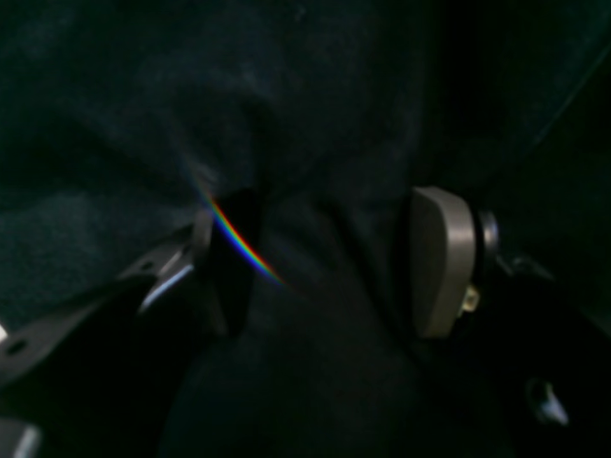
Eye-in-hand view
Query: Depth check: which is nearer the camera, pixel [455, 132] or pixel [458, 254]?
Result: pixel [458, 254]
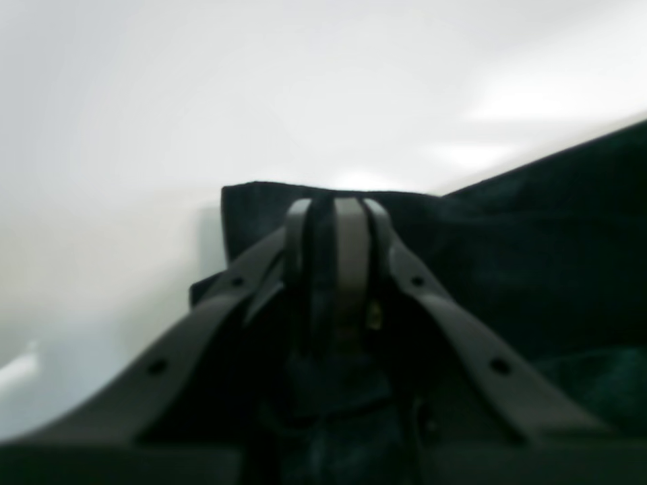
Query: Depth check: which is nearer the camera, pixel [187, 166] or pixel [133, 420]?
Result: pixel [133, 420]
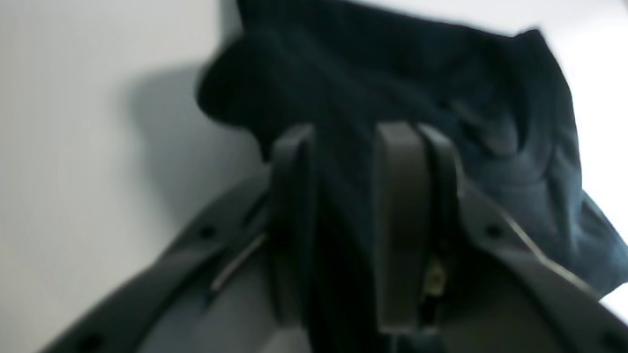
Query: Depth check: which is nearer the camera, pixel [41, 72] or pixel [616, 58]?
Result: pixel [41, 72]
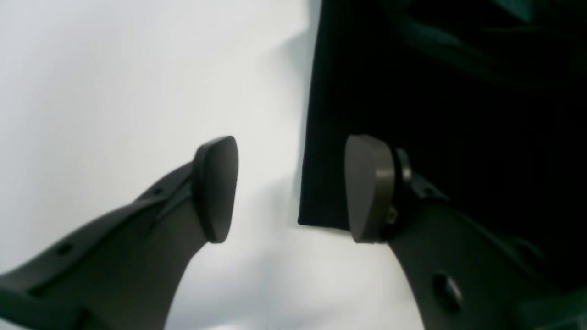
Query: Depth check: which is nearer the camera, pixel [50, 232] or pixel [455, 45]?
Result: pixel [455, 45]
